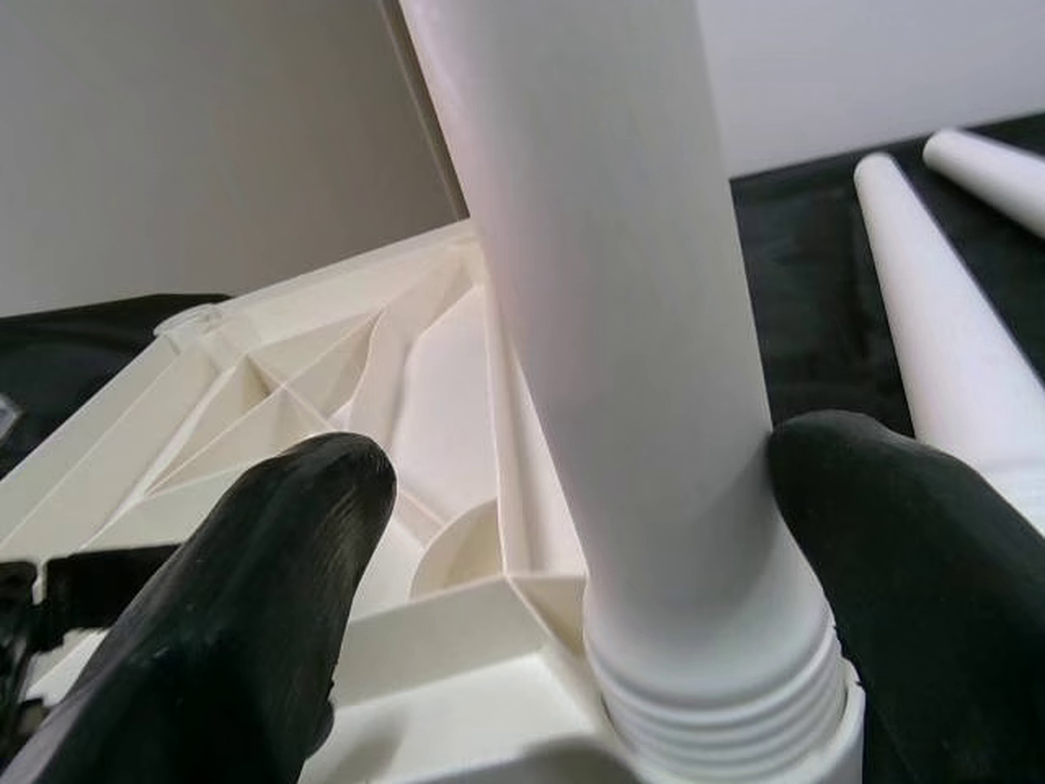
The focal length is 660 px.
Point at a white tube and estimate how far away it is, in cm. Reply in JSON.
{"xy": [575, 105], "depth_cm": 7.4}
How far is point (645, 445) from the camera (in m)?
0.091
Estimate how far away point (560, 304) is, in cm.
8.3
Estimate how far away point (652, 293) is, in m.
0.083
